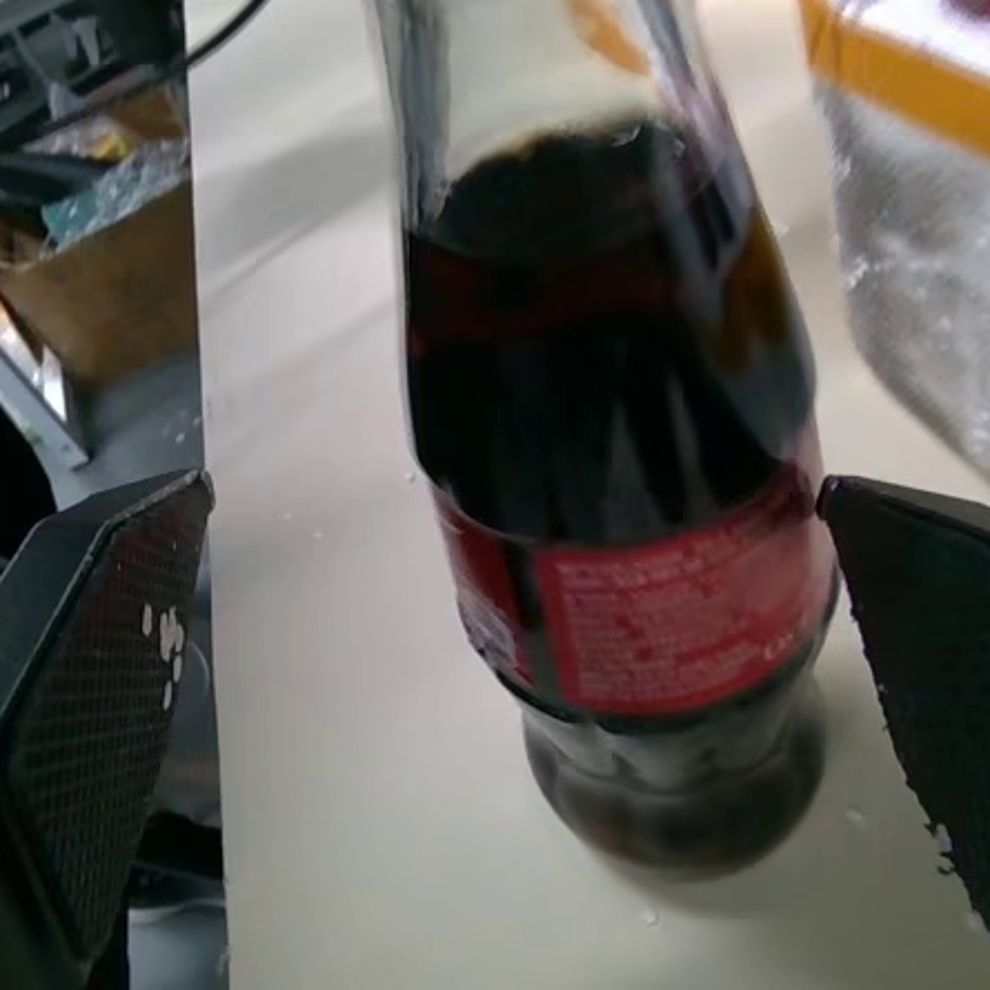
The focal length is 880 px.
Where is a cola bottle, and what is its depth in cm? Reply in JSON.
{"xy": [539, 428], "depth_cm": 9.7}
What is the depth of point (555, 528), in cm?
10.2
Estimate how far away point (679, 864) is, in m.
0.162
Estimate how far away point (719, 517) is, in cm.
10.0
